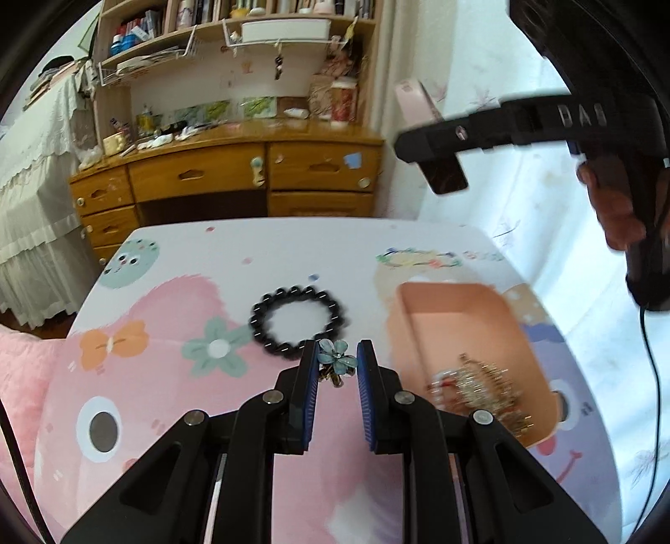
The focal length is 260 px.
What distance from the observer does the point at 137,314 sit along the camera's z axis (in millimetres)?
236

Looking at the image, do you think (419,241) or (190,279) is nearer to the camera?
(190,279)

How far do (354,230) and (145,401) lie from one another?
352mm

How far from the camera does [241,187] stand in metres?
0.719

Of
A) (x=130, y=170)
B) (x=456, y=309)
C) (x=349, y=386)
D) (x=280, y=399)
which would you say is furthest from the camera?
(x=130, y=170)

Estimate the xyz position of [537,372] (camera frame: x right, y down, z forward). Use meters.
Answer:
(0.185, 0.079, 0.168)

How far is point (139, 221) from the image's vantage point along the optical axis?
2.368 feet

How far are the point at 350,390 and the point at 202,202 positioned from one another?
0.810 meters

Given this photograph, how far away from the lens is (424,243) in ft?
1.244

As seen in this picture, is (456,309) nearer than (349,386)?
No

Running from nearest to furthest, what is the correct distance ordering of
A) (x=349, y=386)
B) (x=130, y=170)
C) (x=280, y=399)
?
(x=280, y=399) → (x=349, y=386) → (x=130, y=170)

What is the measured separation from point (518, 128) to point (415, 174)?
1.889 ft

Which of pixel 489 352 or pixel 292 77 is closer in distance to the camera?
pixel 489 352

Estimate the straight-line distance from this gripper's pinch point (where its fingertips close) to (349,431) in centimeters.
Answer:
9.2

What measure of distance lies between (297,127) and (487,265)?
2.381 feet

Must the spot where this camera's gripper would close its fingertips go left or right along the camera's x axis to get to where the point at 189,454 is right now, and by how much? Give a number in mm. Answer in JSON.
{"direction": "left", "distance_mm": 37}

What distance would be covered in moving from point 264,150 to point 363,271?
21.60 inches

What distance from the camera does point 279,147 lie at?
0.652 metres

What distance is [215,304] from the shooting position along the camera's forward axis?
25.9 cm

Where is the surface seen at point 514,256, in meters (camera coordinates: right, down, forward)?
(0.311, -0.048, 0.363)

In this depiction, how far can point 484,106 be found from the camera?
32.5 centimetres

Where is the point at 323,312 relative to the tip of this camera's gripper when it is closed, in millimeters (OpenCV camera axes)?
(-10, -6, 133)

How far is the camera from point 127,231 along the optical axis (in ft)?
2.397

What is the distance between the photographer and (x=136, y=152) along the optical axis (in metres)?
0.586

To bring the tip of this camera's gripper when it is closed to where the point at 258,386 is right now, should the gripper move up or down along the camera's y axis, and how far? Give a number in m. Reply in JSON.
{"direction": "down", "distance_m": 0.051}

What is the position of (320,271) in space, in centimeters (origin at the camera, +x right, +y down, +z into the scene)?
(-1.5, -1.5, 31.2)

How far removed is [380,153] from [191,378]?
74.4 centimetres
